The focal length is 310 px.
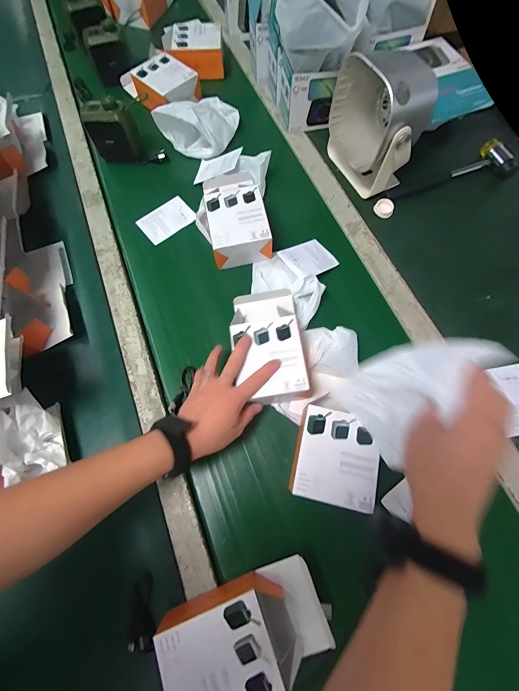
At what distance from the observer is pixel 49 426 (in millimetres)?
425

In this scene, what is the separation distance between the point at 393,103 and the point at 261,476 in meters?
0.574

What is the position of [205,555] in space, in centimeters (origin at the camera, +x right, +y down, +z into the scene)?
(-7.1, 27.2, 40.3)

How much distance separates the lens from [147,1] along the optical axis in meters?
0.778

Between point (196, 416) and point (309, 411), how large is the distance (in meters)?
0.144

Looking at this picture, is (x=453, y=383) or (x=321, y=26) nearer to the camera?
(x=453, y=383)

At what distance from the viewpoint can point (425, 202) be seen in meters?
0.594

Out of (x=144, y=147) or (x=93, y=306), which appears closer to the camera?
(x=93, y=306)

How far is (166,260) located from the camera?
0.573 metres

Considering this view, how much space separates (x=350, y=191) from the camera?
60.8cm

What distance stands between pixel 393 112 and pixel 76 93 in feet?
2.325

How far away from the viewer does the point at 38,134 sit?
66.8 cm

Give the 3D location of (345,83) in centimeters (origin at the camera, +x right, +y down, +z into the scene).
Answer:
(14.4, -44.1, 52.3)

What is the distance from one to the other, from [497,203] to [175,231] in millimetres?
607

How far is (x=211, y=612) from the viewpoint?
326mm

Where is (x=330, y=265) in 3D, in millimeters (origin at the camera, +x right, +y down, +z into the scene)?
(123, -139, 542)

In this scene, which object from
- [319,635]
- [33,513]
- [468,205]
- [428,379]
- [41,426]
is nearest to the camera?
[33,513]

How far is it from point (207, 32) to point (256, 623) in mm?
1079

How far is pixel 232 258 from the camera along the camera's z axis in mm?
530

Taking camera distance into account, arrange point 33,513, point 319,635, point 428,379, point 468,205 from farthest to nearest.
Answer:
point 468,205
point 319,635
point 428,379
point 33,513

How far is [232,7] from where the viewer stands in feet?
2.381

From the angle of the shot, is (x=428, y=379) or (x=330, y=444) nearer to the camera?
(x=428, y=379)

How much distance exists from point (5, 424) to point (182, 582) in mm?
296
